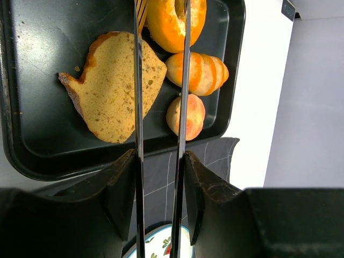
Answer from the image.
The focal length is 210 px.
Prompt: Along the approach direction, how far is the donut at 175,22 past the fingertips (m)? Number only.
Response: 0.155

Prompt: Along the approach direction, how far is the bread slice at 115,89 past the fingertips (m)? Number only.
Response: 0.084

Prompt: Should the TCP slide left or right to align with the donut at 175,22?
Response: right

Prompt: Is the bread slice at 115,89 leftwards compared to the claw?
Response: Yes.

